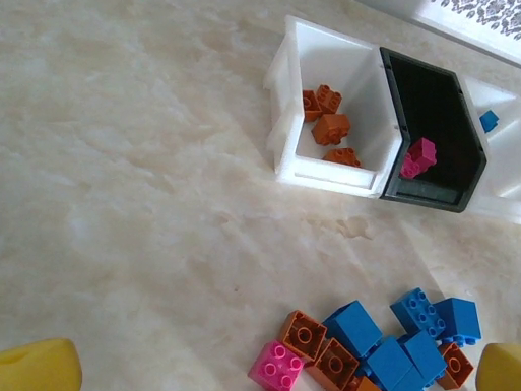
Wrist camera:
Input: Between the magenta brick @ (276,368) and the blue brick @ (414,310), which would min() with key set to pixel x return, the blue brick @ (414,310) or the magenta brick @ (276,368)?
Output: the magenta brick
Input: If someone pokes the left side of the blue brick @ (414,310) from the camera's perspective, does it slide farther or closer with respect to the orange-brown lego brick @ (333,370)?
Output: farther
